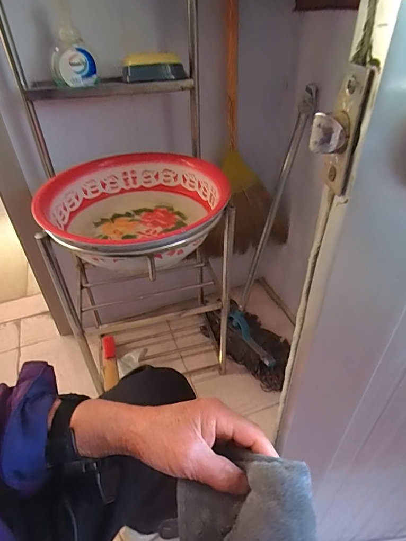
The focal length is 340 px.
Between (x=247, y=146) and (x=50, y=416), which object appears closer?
(x=50, y=416)

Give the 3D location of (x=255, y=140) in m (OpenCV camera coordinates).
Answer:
(0.153, -0.383, 1.000)

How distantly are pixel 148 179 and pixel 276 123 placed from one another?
41.6 centimetres

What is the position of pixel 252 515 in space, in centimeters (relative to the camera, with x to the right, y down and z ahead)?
(3.8, 18.7, 25.8)

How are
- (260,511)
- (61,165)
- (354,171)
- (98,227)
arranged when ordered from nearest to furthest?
1. (354,171)
2. (260,511)
3. (98,227)
4. (61,165)

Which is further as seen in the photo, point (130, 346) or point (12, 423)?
point (130, 346)

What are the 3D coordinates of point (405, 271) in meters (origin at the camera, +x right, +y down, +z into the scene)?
(0.125, 0.001, 0.210)

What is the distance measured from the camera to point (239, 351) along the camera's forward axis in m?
1.070

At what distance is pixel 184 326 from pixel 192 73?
78.0 centimetres

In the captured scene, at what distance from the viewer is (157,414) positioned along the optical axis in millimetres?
329

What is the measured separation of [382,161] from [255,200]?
0.959 meters

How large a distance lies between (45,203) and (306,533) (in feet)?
2.324

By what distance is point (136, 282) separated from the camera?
96.1 cm

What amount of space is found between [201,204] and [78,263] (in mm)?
395

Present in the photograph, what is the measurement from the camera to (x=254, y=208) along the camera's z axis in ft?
3.710

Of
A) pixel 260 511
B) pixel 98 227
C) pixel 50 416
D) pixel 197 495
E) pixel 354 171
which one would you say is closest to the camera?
pixel 354 171

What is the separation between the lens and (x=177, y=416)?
31.8 cm

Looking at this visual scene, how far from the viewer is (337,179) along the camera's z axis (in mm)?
176

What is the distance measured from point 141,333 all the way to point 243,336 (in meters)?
0.354

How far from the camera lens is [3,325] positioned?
124.8cm

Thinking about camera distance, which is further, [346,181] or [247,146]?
[247,146]

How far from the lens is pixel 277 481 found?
0.256 m

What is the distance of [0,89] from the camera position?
68.2cm
